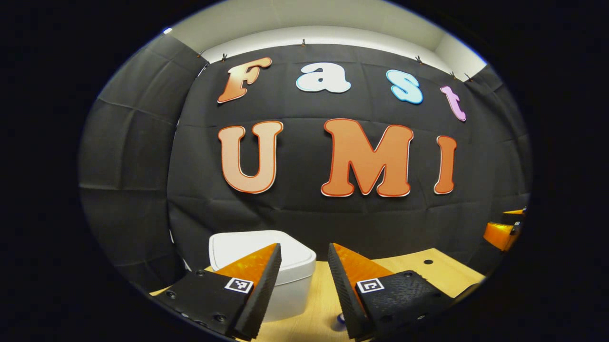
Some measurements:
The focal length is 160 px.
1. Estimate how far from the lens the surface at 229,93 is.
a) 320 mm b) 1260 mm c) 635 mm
c)
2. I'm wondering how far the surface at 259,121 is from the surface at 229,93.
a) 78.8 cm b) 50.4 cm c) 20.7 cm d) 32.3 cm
d)
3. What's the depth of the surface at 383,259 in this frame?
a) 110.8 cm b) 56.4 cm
b)
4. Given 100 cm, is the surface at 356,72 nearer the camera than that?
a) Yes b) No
a)
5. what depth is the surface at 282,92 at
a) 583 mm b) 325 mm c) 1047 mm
a)
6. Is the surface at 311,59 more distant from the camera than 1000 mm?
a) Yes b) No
b)
